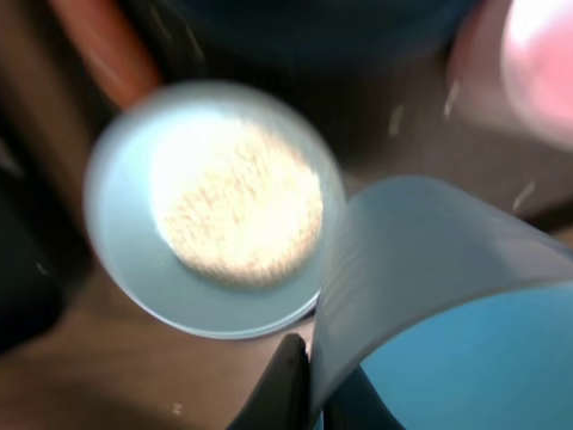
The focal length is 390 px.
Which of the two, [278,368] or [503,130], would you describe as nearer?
[278,368]

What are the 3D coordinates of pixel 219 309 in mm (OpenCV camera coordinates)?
(-36, 51, 213)

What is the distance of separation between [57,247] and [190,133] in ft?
0.316

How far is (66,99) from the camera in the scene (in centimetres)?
21.3

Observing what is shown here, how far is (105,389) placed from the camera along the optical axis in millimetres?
263

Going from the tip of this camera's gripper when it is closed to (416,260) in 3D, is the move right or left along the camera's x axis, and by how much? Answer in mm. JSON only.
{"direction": "right", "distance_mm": 20}

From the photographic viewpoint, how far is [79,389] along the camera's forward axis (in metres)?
0.263

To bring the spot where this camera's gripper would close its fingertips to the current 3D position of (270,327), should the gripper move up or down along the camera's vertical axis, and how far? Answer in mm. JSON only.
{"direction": "down", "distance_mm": 25}

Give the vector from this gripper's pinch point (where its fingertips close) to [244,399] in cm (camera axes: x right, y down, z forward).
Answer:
(-3.4, 9.0, 16.6)

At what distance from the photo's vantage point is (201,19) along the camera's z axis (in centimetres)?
19.9

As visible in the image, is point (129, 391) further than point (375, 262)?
Yes

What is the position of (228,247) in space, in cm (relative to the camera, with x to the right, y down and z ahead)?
(-3.2, 1.8, 22.1)

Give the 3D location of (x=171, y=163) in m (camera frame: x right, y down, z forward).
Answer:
(-0.055, -0.025, 0.192)

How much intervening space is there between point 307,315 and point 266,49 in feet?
0.510

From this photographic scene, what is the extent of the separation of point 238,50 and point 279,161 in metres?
0.063

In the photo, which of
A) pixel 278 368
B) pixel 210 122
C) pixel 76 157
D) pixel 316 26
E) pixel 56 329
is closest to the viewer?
pixel 278 368

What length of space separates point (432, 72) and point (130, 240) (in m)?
0.178

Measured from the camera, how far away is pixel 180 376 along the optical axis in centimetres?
25.8

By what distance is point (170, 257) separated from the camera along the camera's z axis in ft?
0.712

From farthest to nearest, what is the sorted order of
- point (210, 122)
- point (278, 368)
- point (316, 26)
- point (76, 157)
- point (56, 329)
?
point (56, 329)
point (76, 157)
point (316, 26)
point (210, 122)
point (278, 368)

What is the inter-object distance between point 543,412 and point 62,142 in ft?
0.804

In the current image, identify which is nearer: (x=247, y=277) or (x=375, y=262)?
(x=375, y=262)

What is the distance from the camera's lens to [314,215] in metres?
0.207

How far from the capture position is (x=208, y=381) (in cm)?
25.8

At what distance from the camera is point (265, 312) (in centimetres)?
21.0

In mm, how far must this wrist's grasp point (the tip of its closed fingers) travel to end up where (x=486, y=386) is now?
54

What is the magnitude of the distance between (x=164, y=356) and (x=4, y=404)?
114mm
